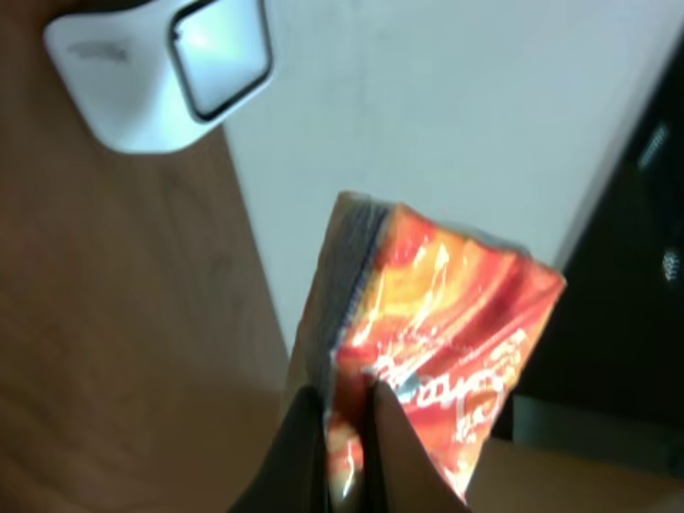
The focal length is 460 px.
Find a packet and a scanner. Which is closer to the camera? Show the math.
Packet: pixel (448, 335), depth ≈ 9.5 cm
Scanner: pixel (163, 64), depth ≈ 25.9 cm
Depths: 9.5 < 25.9
Closer to the camera: packet
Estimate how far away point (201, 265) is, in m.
0.47
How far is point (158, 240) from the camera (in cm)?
38.7
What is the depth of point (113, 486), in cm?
37.8
